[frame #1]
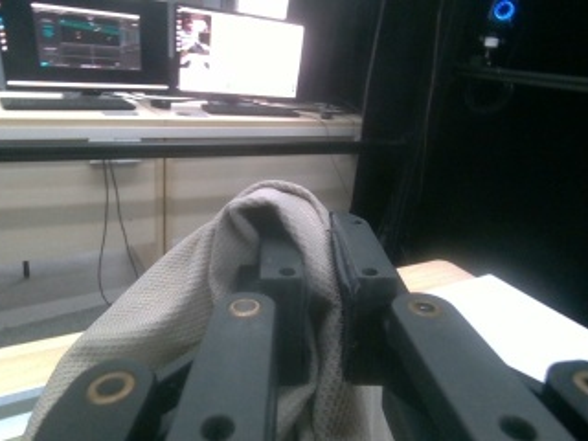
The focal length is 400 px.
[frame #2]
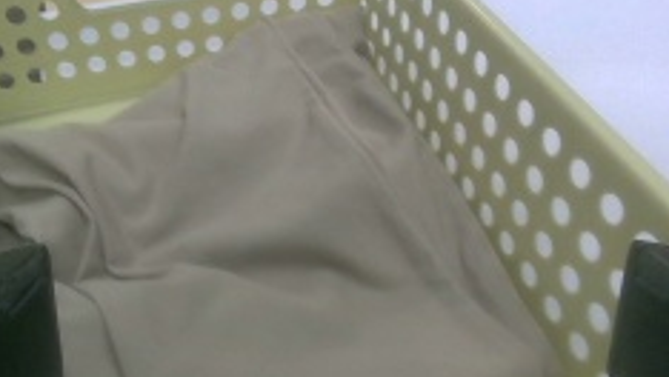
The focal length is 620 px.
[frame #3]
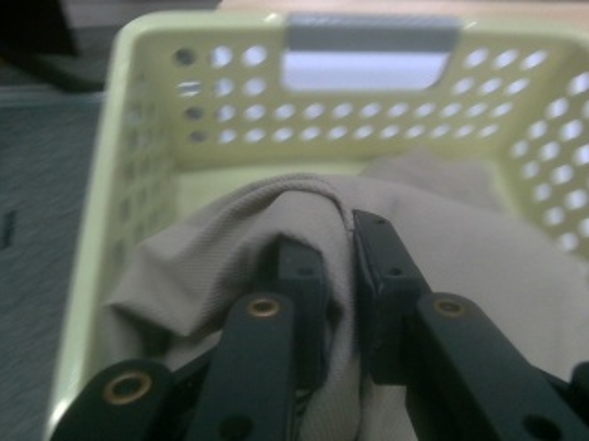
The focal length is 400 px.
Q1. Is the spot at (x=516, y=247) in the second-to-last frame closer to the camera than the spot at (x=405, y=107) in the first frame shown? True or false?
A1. true

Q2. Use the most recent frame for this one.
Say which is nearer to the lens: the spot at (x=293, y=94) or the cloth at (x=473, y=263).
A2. the cloth at (x=473, y=263)

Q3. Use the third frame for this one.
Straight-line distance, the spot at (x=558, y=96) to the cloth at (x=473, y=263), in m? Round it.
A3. 0.1 m

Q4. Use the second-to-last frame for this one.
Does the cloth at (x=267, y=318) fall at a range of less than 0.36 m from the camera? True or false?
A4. true

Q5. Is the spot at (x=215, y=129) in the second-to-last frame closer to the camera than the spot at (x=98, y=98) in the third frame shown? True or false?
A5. true

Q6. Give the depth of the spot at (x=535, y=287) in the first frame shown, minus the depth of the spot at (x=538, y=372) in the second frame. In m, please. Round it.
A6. 1.1 m

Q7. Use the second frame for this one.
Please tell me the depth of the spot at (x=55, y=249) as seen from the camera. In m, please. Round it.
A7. 0.2 m

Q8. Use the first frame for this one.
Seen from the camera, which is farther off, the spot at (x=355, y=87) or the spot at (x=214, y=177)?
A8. the spot at (x=355, y=87)

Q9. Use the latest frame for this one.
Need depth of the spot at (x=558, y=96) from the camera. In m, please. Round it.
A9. 0.2 m

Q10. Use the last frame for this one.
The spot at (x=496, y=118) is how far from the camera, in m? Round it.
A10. 0.2 m

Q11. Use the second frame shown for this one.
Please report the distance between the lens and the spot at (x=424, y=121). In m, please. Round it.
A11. 0.3 m

